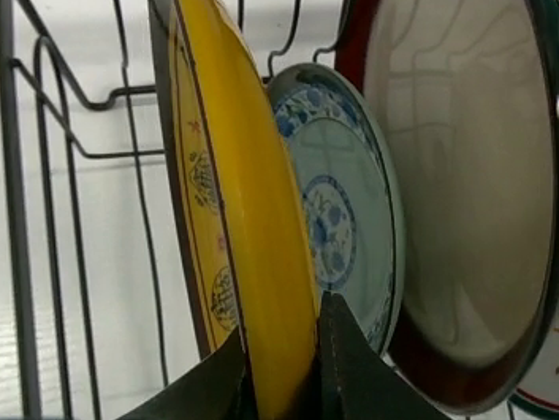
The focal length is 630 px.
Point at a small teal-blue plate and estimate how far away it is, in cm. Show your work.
Position in the image: (346, 217)
Edges: (313, 64), (386, 343)
Span in the image = √((386 − 313)² + (343 − 64)²) = 288 px
Real span ≈ 12.5 cm
Distance = focal length × real span ÷ span in the image = 630 × 12.5 ÷ 288 = 27.3 cm
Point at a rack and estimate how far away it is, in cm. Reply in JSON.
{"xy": [13, 162], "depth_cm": 19.0}
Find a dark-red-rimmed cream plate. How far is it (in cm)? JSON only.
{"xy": [466, 145], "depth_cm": 22.8}
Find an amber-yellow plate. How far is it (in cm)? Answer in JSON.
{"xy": [230, 208], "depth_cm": 9.9}
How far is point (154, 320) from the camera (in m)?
0.335
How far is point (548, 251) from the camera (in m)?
0.181
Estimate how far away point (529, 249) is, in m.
0.194
